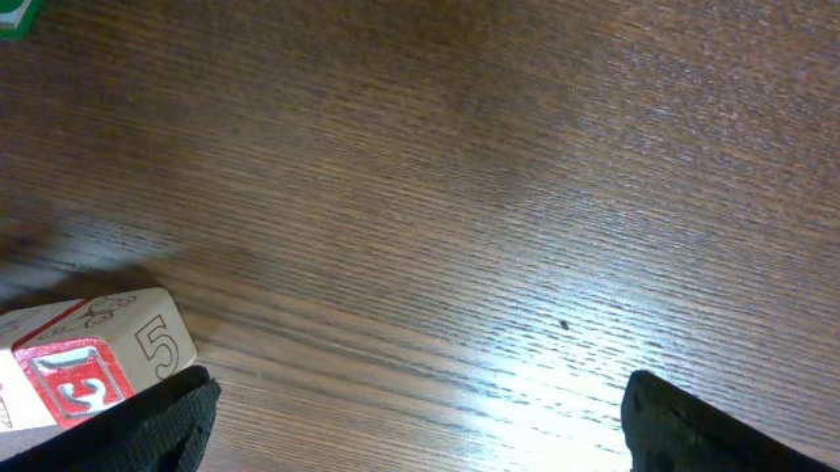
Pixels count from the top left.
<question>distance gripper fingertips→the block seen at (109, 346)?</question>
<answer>90 millimetres</answer>
